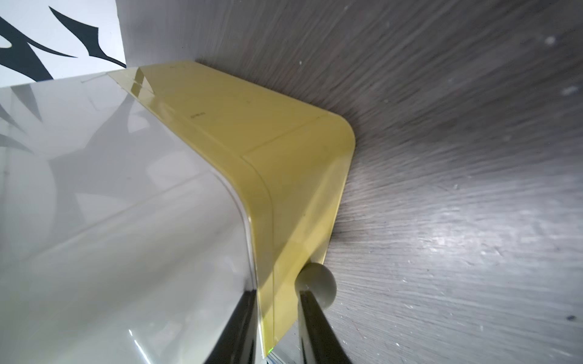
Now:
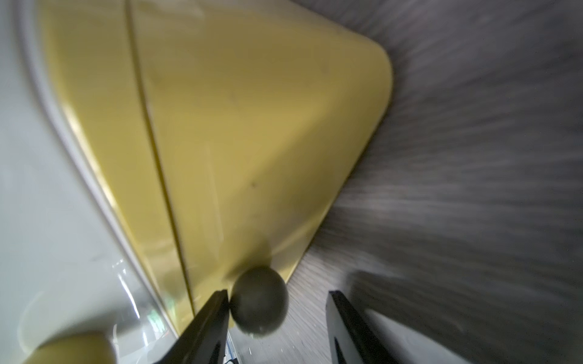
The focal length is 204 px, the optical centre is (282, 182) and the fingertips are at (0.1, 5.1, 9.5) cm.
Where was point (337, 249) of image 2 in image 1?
[351, 229]
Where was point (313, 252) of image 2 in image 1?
[335, 239]
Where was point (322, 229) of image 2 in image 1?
[337, 221]
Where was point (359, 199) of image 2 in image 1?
[354, 194]
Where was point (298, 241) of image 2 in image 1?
[324, 236]
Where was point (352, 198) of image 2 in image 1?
[350, 195]
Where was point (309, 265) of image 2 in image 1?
[335, 249]
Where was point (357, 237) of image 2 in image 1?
[361, 217]
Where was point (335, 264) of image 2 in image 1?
[354, 239]
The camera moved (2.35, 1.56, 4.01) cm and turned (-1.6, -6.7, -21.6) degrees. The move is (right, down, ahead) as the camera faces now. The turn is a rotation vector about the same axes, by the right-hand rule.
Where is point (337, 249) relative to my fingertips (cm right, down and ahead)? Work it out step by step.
Same point in image 1: (351, 229)
Lens distortion: small, but non-square pixels can throw off triangulation
Depth by eye ≈ 9.1 cm
Right of the camera ≈ 2.5 cm
Down from the camera ≈ 2.8 cm
From the fingertips = (right, down, depth) − fingertips = (2.5, 2.8, 9.1) − (0.1, 5.1, 9.5) = (2.4, -2.3, -0.4) cm
Between the fingers? no
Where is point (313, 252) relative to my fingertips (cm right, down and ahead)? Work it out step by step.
Same point in image 1: (335, 239)
Lens distortion: small
Corrected for the turn = (335, 239) rotated by (1.6, 6.7, 21.6) degrees = (336, 255)
Shift in x = 336 − 313 = 23 px
Pixels from centre = 336 − 282 = 54 px
Depth = (focal length × move right − pixels from centre × move ahead) / shift = (204 × 2.35 − 54 × 4.01) / 23 = (479.4 − 216.54) / 23 = 262.86 / 23 = 11.4 cm
Right of the camera ≈ 1.8 cm
Down from the camera ≈ 3.6 cm
From the fingertips = (right, down, depth) − fingertips = (1.8, 3.6, 11.4) − (0.1, 5.1, 9.5) = (1.7, -1.5, 1.9) cm
Between the fingers? no
